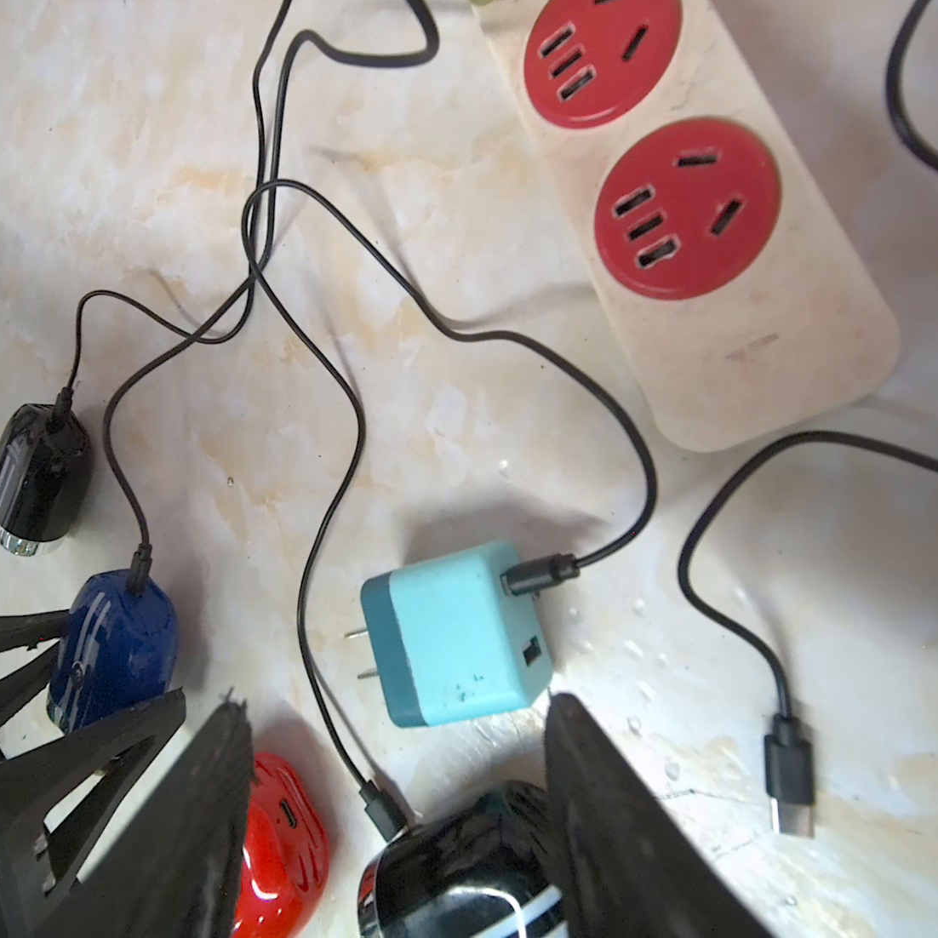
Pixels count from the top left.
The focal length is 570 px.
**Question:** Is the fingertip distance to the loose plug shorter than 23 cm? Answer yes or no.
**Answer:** Yes

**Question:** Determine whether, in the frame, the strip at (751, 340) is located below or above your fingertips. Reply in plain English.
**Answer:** The strip at (751, 340) appears above the fingertips in the frame.

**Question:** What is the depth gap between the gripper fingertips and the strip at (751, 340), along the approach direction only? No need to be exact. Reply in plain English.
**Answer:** 5 cm in the pointing direction.

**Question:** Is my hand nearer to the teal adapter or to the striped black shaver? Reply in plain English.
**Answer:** That would be the teal adapter.

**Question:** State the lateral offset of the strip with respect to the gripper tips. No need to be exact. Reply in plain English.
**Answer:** Maybe 7 cm right.

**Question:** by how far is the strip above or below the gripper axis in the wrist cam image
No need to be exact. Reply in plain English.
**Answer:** Moving 5 cm up aligns it.

